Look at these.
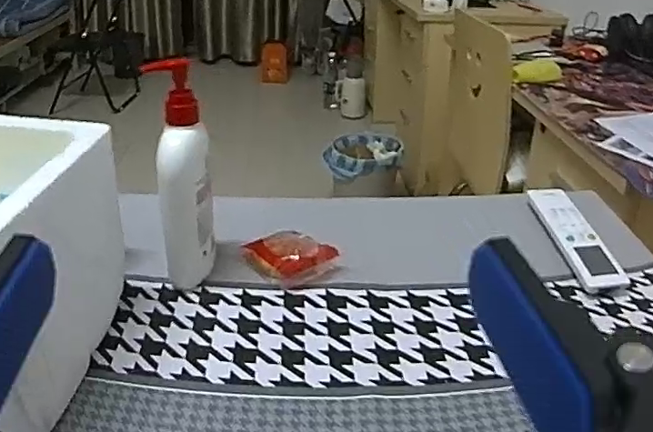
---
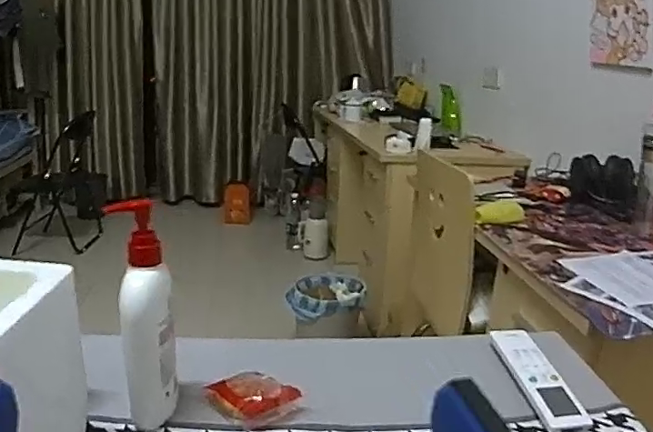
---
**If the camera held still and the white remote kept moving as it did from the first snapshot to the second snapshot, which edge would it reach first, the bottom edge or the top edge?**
the bottom edge

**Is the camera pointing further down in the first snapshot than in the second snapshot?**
yes

